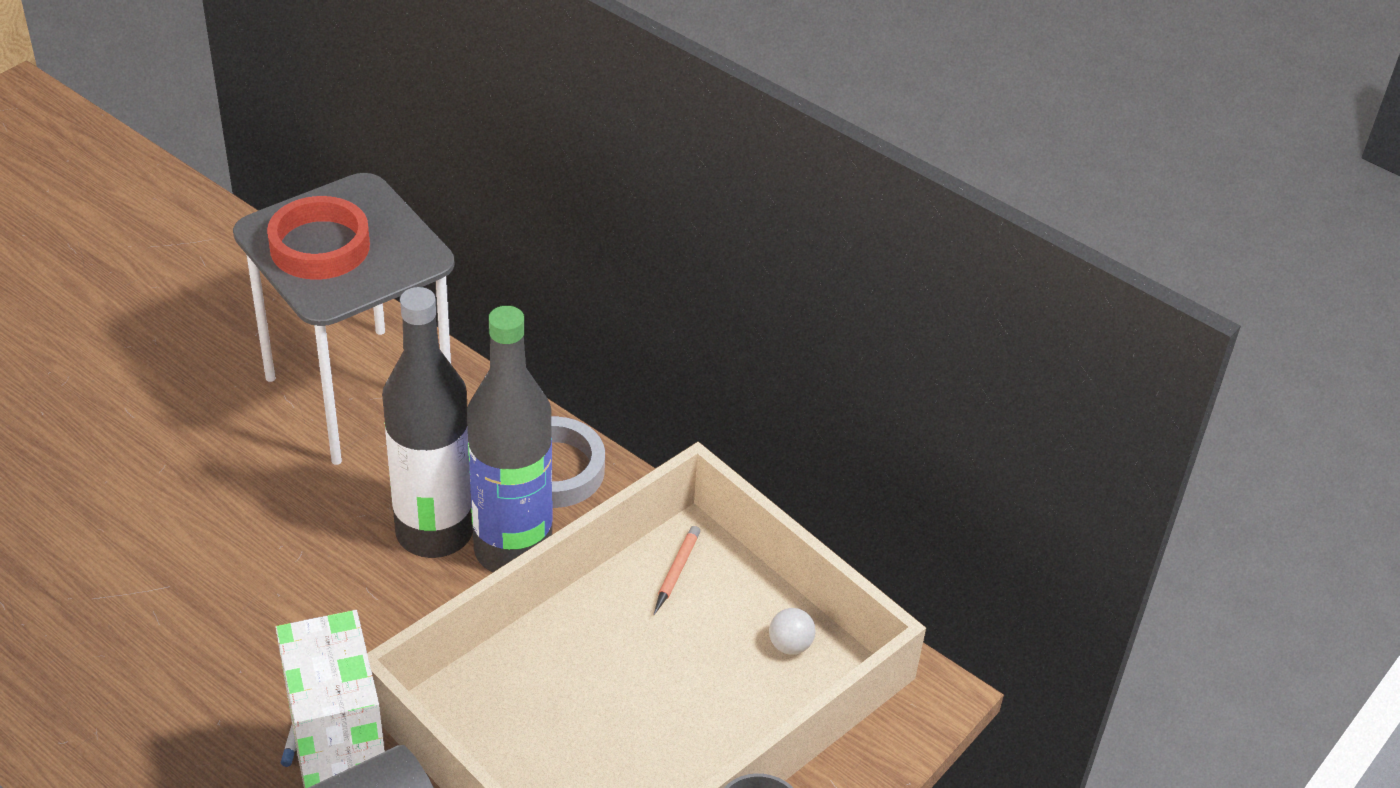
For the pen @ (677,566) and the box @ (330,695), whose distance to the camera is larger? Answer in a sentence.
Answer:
Of the pen @ (677,566) and the box @ (330,695), the more distant from the viewpoint is the pen.
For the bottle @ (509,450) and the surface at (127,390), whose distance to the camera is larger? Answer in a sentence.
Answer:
Of the bottle @ (509,450) and the surface at (127,390), the more distant from the viewpoint is the surface at (127,390).
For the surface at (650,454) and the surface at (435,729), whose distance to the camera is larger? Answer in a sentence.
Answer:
Of the surface at (650,454) and the surface at (435,729), the more distant from the viewpoint is the surface at (650,454).
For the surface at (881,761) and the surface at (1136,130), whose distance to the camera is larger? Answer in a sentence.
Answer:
Of the surface at (881,761) and the surface at (1136,130), the more distant from the viewpoint is the surface at (1136,130).
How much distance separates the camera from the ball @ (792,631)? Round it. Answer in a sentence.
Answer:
The ball @ (792,631) has a depth from the camera of 1.8 m.
